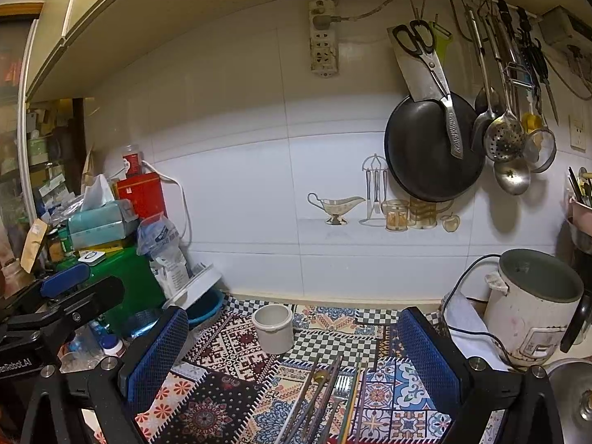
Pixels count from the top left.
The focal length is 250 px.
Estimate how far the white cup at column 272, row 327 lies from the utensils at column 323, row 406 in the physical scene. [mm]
My estimate is 196 mm.

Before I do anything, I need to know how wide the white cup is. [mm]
About 83 mm.

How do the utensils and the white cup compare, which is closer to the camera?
Looks like the utensils.

